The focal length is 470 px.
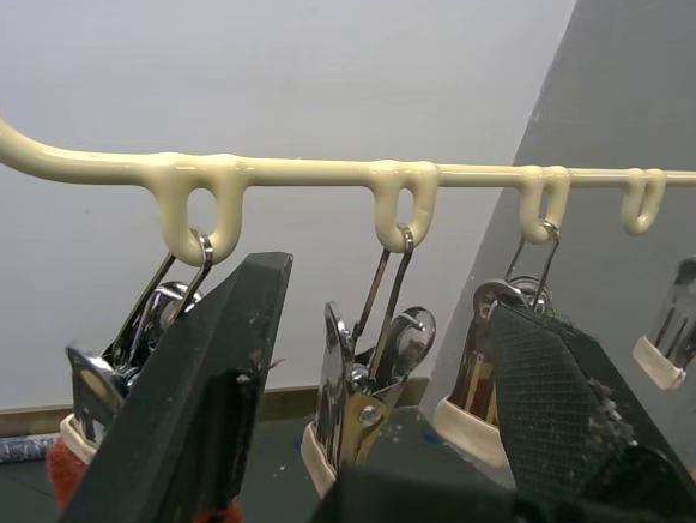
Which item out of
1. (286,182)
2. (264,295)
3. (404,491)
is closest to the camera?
(404,491)

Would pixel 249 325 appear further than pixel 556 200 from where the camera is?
No

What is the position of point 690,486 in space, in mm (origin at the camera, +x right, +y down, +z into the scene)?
(46, 30, 61)

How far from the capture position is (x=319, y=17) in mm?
757

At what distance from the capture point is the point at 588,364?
0.240ft

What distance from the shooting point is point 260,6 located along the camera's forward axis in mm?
725

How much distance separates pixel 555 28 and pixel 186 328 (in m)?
1.042

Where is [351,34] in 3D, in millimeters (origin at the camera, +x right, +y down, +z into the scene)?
(6, -375, 784)

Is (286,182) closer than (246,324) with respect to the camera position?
No

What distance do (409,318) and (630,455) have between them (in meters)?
0.073

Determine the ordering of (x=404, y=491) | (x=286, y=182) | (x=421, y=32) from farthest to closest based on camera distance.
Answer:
1. (x=421, y=32)
2. (x=286, y=182)
3. (x=404, y=491)

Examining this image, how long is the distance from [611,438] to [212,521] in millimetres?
59

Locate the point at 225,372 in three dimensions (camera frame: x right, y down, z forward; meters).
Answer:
(-0.017, 0.015, 0.065)

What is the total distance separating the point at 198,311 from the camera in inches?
3.08

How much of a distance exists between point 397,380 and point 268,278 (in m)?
0.059

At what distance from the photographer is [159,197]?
10.7 cm

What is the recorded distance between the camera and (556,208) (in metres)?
0.167

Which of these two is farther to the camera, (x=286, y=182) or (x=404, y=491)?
(x=286, y=182)

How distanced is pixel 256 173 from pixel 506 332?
0.227ft

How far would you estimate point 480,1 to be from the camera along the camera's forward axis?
32.96 inches

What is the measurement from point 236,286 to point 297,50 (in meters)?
0.763

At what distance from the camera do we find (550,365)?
0.079 metres

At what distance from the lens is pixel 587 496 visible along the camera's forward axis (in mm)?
65
